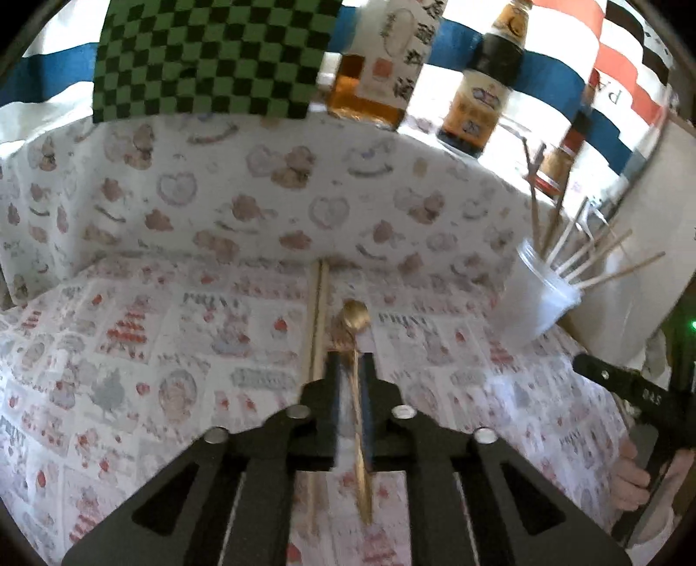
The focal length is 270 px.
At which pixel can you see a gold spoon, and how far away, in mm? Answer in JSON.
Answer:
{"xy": [356, 322], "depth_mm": 223}

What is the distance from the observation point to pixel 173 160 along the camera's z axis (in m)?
0.157

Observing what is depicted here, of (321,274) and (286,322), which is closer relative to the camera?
(286,322)

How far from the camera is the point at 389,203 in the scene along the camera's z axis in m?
0.237

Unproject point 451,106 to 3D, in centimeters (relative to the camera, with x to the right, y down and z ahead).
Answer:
(11.7, -20.5, 22.9)

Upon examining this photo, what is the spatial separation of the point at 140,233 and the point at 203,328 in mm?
117

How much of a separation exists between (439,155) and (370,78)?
9.2 centimetres

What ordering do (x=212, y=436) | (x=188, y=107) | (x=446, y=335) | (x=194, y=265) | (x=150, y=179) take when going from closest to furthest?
1. (x=212, y=436)
2. (x=188, y=107)
3. (x=150, y=179)
4. (x=194, y=265)
5. (x=446, y=335)

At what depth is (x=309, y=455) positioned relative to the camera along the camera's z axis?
63mm

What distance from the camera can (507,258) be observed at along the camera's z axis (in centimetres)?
32.4

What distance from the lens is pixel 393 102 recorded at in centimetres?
18.5

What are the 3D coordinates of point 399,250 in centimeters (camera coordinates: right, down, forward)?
(5.6, -4.3, 27.9)

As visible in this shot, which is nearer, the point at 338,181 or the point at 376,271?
the point at 338,181

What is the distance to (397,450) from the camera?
0.065 meters

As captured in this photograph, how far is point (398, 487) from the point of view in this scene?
5.31 inches

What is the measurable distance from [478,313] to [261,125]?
29.8 centimetres

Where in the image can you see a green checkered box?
[209, 57]

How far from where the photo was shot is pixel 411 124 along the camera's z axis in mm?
277

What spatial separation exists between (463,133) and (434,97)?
0.058 metres
